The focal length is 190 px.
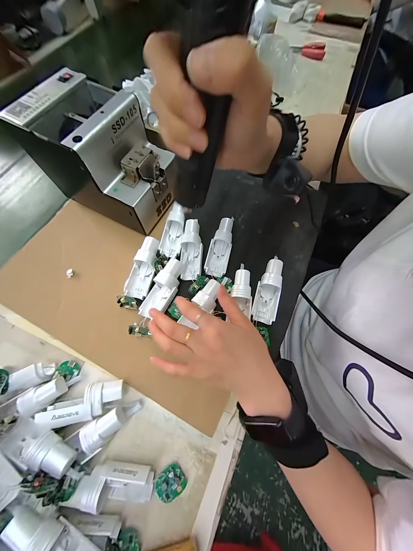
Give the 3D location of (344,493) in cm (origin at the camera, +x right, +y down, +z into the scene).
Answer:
(14.2, 22.4, 20.0)

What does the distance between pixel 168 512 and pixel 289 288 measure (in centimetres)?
32.4

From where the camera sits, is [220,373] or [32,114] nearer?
[220,373]

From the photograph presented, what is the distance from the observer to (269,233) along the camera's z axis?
347 millimetres

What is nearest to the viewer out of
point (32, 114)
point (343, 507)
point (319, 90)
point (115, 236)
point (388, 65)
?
point (343, 507)

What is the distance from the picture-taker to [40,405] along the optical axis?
23.7cm

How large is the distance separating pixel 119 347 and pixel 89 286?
0.115 m

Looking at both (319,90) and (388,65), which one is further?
(388,65)

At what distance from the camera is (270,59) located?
467 mm

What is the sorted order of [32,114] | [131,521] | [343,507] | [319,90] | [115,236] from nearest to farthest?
[343,507]
[131,521]
[32,114]
[115,236]
[319,90]

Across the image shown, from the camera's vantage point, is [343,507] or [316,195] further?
[316,195]

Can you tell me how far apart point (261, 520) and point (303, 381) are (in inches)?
33.29

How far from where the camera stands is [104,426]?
8.86 inches

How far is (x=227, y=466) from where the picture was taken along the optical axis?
0.241 meters

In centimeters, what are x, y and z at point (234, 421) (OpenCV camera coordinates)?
(3.7, 19.5, 25.9)

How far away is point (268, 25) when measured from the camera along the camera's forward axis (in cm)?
48.5

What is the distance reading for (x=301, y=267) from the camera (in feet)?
1.065

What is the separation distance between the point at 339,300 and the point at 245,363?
0.555ft

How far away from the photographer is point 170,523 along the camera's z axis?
0.731 feet

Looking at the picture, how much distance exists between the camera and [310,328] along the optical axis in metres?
0.333

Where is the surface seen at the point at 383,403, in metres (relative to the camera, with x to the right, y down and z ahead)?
(0.164, 0.119, 0.180)

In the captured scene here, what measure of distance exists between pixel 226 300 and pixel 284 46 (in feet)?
2.134

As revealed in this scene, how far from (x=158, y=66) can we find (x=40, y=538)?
379 mm
